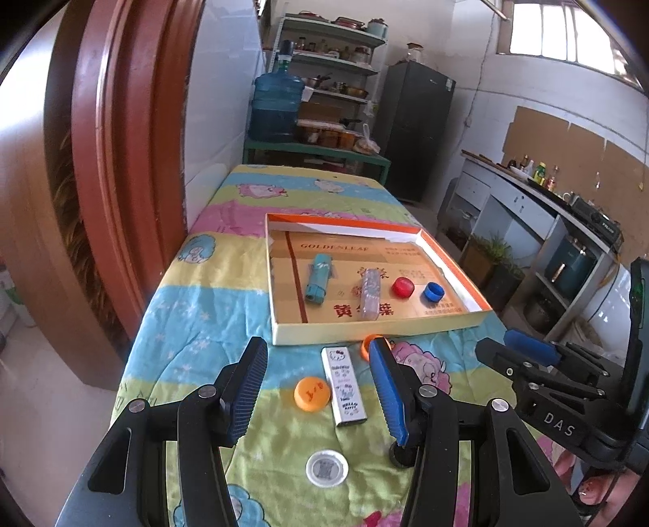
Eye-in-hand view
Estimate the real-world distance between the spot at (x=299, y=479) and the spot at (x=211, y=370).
12 centimetres
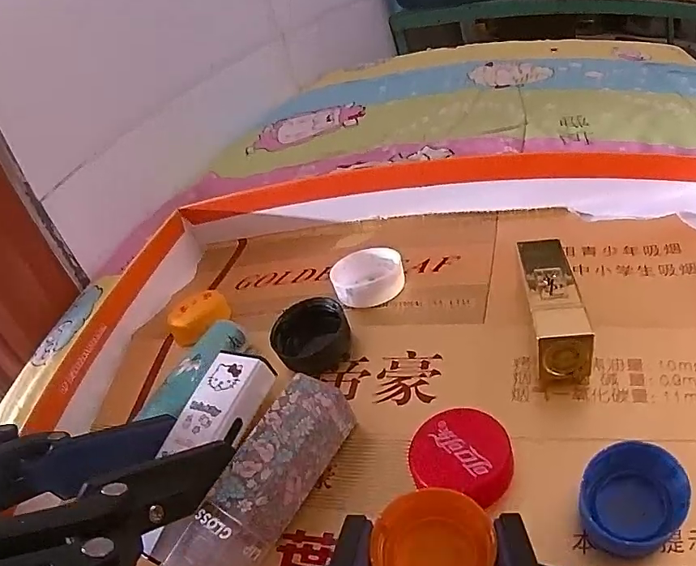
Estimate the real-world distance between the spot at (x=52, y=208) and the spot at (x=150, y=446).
27 centimetres
